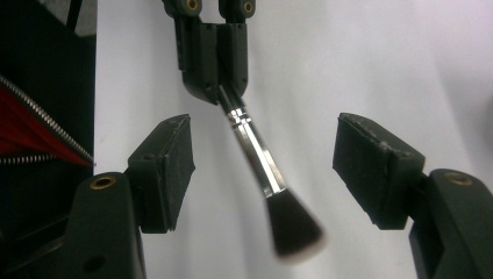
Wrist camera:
Suppose you list the objects from nearest to farthest relative to the camera. Is the makeup brush at <298, 237> listed earlier than the zip at <29, 159>?
Yes.
If an editor dragged the two together until they overlapped, respecting occlusion by depth, which of the zip at <29, 159> or the silver ferrule at <269, 177> would stay fully visible?
The silver ferrule.
If detections are sorted by top-left-origin y in descending order, which comes first, the silver ferrule at <269, 177> or the makeup brush at <298, 237>?
The makeup brush.
Exchanging the zip at <29, 159> with the silver ferrule at <269, 177>, does the zip at <29, 159> travel toward the image's right or left side?
Right.
Which side of the zip at <29, 159> is the inner side, facing the silver ferrule at <269, 177>, in the image, left or right?
Right.
